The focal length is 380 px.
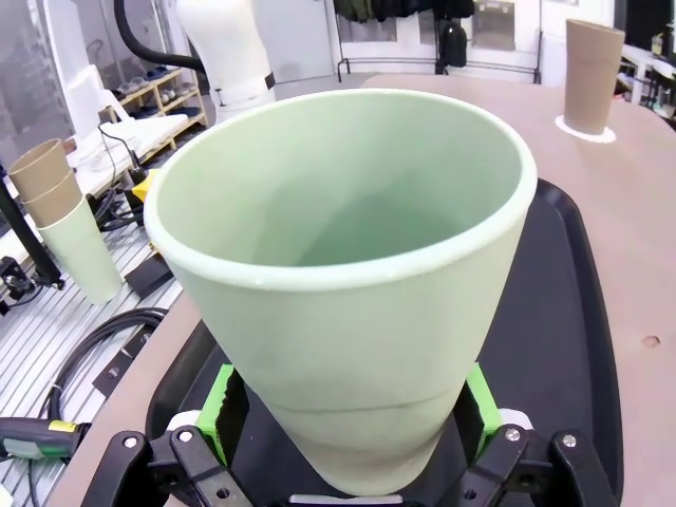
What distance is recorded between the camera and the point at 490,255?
0.205 feet

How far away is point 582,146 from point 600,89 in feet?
0.286

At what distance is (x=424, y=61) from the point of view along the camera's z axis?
3.202 m

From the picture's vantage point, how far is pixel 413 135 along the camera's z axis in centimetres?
10.5

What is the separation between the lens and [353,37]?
126.83 inches

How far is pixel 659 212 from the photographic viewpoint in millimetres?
294

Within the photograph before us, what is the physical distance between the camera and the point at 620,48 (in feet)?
1.092

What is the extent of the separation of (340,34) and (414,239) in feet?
12.494

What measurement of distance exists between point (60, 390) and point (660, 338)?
2.063 ft

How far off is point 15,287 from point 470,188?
760 mm

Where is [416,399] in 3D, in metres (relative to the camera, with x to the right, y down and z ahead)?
(0.019, 0.033, 0.089)

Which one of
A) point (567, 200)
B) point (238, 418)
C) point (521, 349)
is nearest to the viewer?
point (238, 418)

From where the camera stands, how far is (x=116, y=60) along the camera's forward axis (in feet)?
8.269

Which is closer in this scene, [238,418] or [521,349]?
[238,418]

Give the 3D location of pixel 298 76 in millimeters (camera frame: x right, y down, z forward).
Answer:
(-435, -1945, 3656)

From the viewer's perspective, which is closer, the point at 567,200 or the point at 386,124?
the point at 386,124

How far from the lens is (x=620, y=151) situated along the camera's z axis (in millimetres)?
393

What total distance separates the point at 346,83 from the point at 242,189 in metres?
3.553

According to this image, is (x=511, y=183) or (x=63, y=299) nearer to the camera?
(x=511, y=183)

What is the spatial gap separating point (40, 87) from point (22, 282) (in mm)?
2480

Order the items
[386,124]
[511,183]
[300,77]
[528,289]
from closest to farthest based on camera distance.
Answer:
[511,183] < [386,124] < [528,289] < [300,77]

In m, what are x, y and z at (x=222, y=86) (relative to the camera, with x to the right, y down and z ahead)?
(-0.193, -0.291, 0.564)

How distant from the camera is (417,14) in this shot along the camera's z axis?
290.6 centimetres
